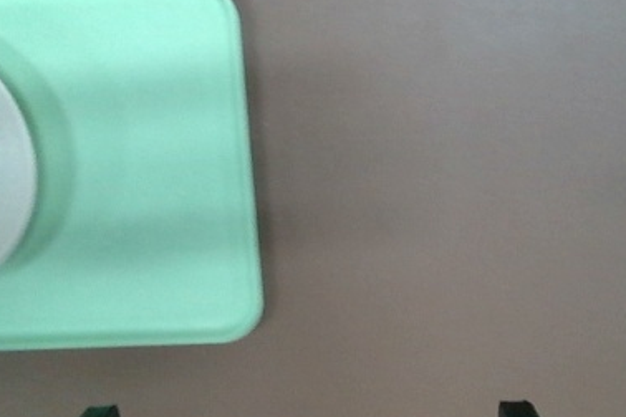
### Holding the tray @ (120, 68) in place, does the gripper have to shift left to align with it horizontally? Yes or no?
Yes

### Which vertical direction in the image should the gripper move in to line up with the tray @ (120, 68)?
Up

